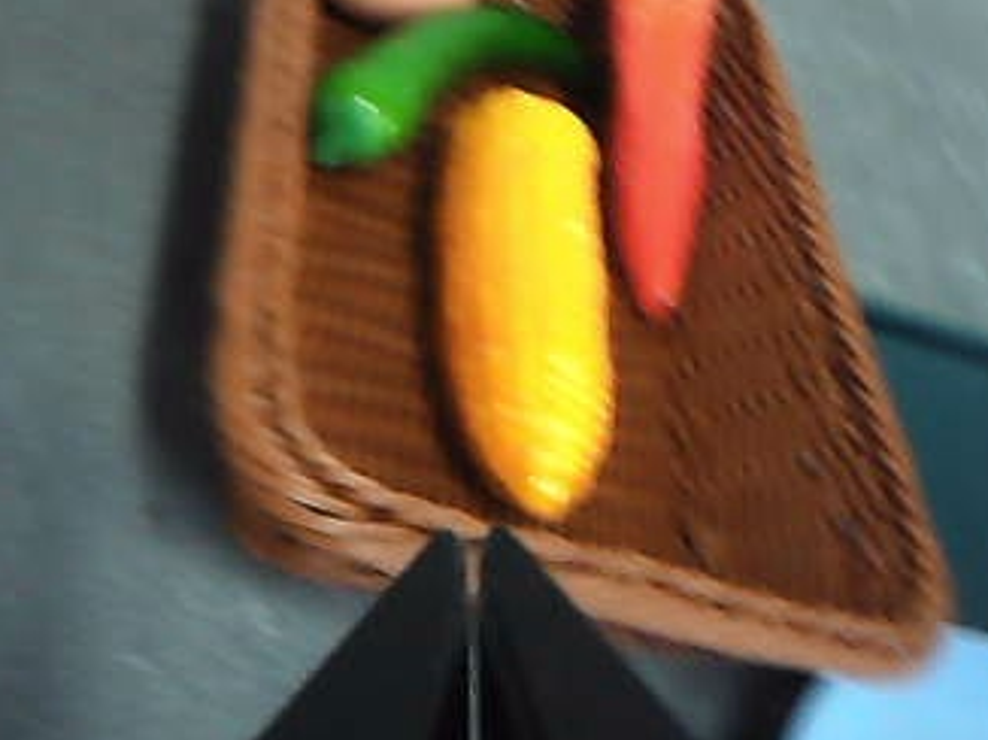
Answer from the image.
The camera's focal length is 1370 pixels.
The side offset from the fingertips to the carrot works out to 0.062 m to the right.
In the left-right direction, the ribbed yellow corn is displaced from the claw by 0.011 m to the right.
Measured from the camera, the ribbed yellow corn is 0.355 m away.
